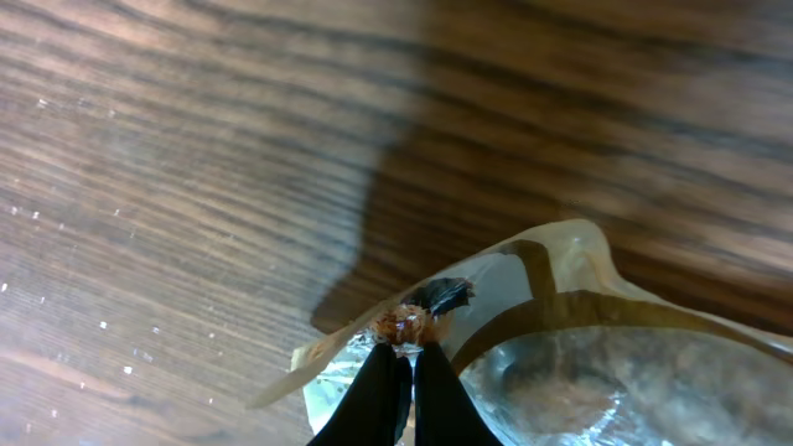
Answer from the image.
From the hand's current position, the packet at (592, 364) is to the right.
